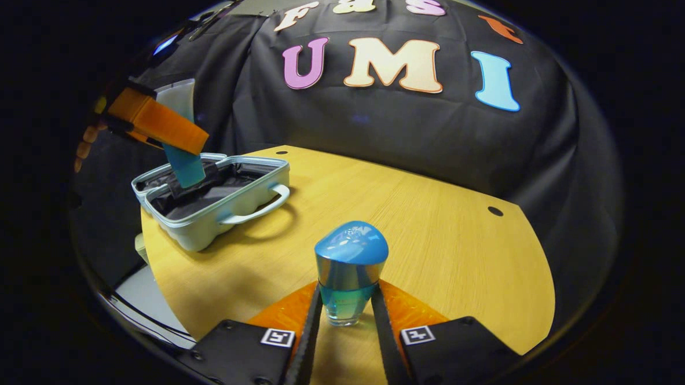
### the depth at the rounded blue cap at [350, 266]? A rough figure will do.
I'd say 9 cm.

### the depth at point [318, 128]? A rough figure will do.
I'd say 82 cm.

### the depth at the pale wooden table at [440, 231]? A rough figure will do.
I'd say 35 cm.

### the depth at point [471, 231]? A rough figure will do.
I'd say 35 cm.

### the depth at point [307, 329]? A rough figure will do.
I'd say 7 cm.

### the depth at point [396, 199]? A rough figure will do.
I'd say 48 cm.

